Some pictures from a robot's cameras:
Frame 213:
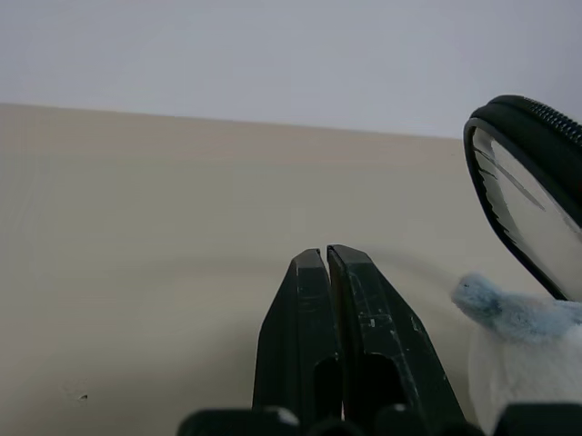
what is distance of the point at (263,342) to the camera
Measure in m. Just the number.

0.067

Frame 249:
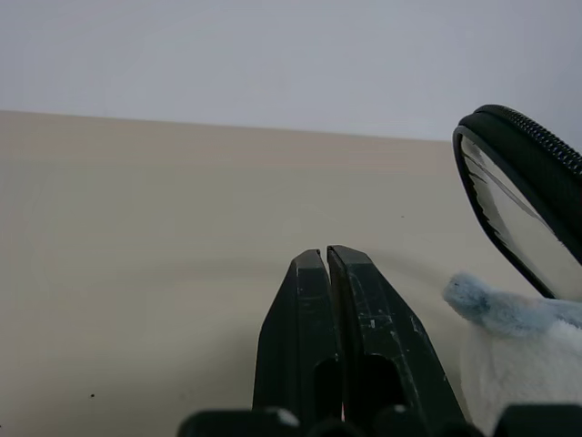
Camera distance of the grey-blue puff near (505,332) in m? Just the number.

0.103

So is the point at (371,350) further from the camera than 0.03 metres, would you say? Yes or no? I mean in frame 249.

Yes.

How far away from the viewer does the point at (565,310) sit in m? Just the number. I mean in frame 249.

0.099

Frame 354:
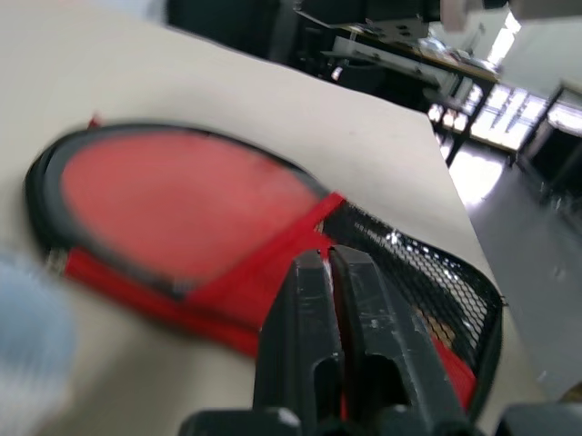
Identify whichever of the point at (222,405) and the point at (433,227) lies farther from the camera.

point at (433,227)

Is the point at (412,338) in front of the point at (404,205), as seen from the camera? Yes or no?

Yes.

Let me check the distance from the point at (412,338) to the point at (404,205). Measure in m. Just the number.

0.233

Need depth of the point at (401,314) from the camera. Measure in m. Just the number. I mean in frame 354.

0.068

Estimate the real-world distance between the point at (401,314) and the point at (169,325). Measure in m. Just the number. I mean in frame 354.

0.099

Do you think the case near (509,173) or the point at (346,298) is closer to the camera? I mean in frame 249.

point at (346,298)

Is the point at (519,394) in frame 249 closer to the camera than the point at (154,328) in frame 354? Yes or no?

Yes.

